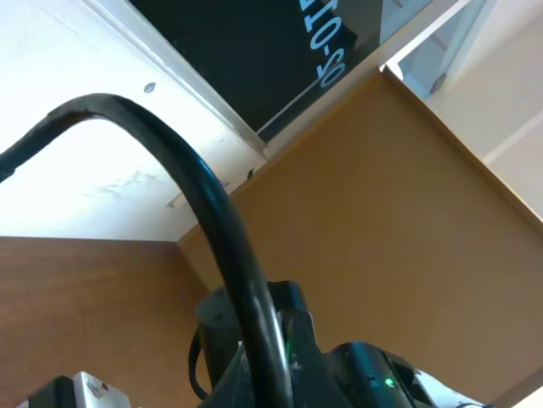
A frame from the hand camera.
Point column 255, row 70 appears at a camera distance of 71.0 centimetres.
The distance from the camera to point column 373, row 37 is 90.7 centimetres.
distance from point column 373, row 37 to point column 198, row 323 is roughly 89.4 centimetres
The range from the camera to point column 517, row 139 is 144.4 centimetres.
